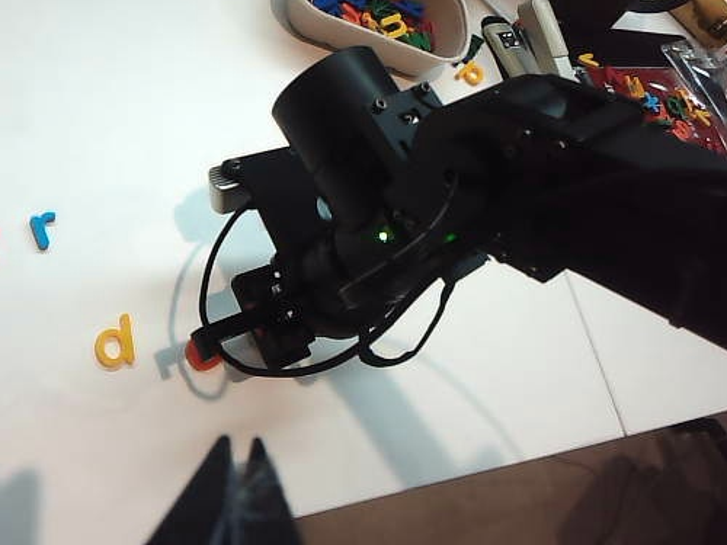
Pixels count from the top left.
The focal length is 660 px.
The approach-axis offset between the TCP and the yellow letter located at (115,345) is 10 inches.
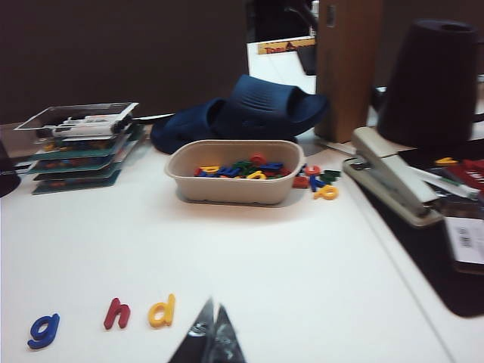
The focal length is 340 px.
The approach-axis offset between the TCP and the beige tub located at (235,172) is 15 inches.
